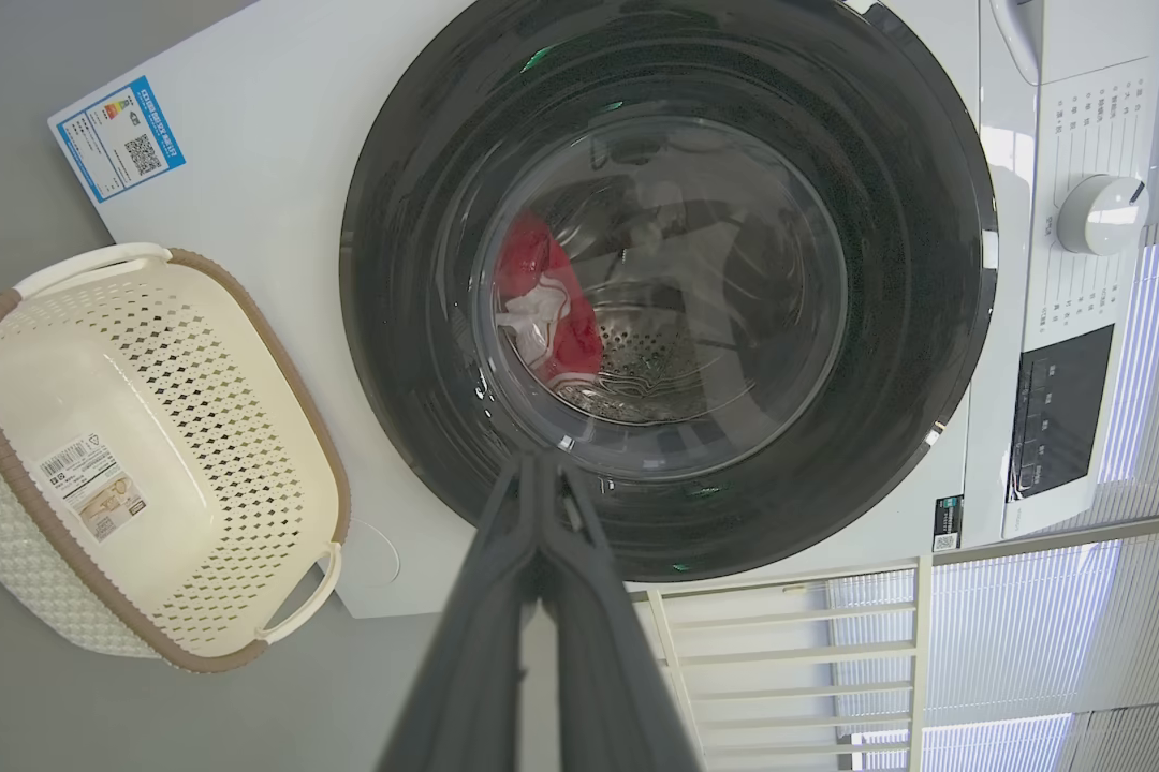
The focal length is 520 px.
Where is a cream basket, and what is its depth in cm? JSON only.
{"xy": [136, 462], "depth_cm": 42.6}
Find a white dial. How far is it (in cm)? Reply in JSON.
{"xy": [1101, 216], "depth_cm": 31.6}
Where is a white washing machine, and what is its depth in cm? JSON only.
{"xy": [275, 140], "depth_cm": 37.2}
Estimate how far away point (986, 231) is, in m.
0.298
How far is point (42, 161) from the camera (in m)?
0.401
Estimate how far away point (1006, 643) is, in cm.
134.3
